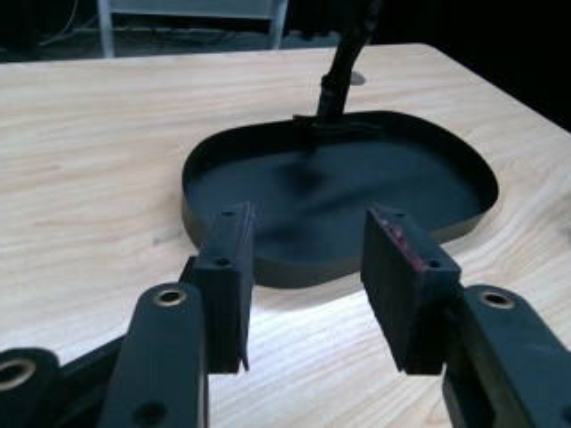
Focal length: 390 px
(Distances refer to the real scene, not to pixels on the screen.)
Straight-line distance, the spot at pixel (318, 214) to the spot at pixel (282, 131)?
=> About 9.2 centimeters.
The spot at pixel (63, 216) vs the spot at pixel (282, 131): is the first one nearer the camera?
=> Yes.
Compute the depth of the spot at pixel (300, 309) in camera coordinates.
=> About 26.1 centimeters.
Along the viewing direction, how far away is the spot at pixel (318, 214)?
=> About 32.4 centimeters.
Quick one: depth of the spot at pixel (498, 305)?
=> About 6.9 centimeters.
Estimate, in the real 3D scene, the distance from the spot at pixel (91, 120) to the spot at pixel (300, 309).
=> About 25.8 centimeters.
